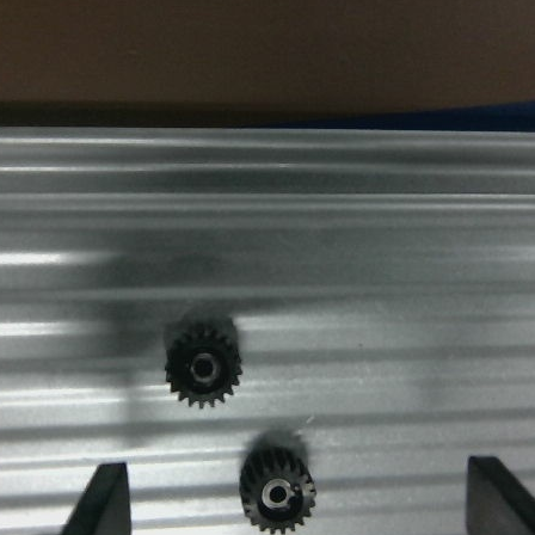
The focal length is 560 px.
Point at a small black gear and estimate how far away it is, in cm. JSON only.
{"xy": [278, 491], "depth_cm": 16.3}
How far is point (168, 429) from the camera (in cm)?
16.5
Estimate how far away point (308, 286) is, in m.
0.166
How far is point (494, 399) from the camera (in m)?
0.176
